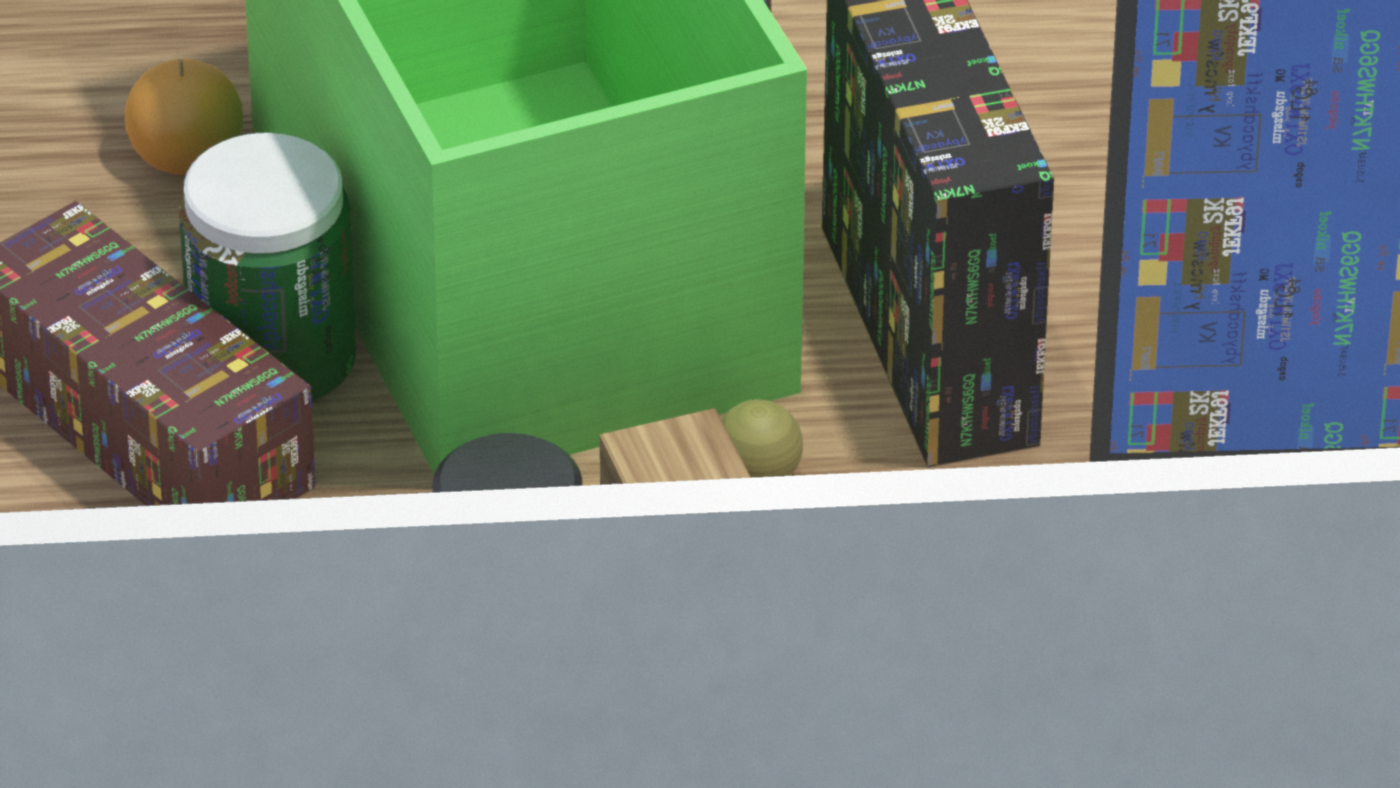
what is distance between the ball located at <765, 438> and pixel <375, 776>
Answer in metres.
0.49 metres
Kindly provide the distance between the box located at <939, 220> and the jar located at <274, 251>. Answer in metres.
0.34 metres
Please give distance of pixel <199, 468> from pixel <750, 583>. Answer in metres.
0.53 metres
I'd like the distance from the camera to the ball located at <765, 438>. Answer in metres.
3.37 metres
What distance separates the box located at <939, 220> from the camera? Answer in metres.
3.30 metres
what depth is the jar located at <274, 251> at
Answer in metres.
3.36 metres
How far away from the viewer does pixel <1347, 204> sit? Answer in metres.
3.16 metres
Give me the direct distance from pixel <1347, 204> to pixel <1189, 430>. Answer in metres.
0.16 metres
